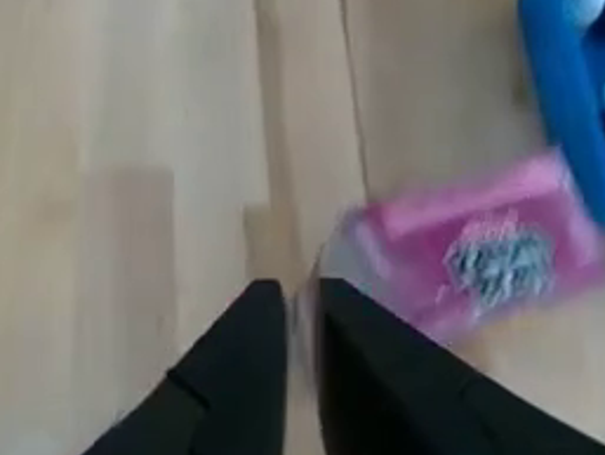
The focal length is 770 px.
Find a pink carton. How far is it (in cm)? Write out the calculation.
Pixel: (483, 248)
Endpoints: (436, 192), (488, 318)
Size in the image = √((488 - 436)² + (318 - 192)²) = 136 px
True size ≈ 3.8 cm
Depth = focal length × true size / size in the image = 770 × 3.8 / 136 = 21.5 cm
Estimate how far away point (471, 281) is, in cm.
20.9
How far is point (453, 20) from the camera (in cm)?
39.0
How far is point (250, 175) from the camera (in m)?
0.35
